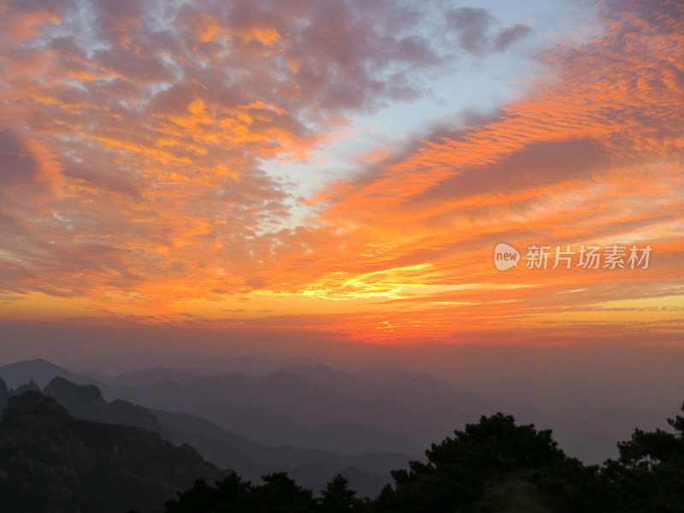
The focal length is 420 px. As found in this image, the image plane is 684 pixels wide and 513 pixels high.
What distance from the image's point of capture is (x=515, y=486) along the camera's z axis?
28.5 m

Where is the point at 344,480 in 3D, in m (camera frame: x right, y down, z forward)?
(0.23, 17.40, 32.38)

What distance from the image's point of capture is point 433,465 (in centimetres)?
3659

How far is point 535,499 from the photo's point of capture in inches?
1048

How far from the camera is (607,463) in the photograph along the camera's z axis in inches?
1164

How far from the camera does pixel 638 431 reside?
109 feet

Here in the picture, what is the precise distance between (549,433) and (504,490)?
11044mm

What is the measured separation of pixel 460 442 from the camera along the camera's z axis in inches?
1465

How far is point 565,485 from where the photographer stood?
2530 centimetres

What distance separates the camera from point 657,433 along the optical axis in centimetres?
3192

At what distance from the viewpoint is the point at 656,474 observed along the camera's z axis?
81.3 ft

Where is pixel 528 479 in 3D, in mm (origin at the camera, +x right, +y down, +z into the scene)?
(13350, 15916, 29734)

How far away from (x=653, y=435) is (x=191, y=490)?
3498cm

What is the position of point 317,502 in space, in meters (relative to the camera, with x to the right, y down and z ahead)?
(-1.87, 18.84, 31.89)
